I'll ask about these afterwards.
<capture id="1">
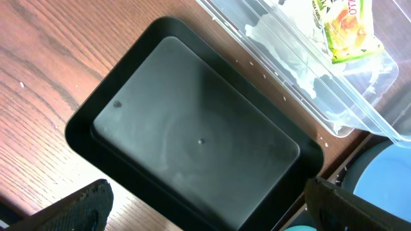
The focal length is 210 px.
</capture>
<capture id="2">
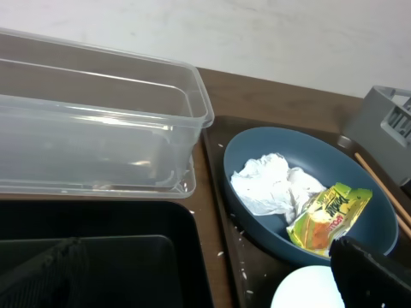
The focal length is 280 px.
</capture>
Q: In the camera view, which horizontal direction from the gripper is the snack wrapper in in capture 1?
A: right
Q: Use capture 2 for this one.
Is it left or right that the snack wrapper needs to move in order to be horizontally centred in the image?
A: left
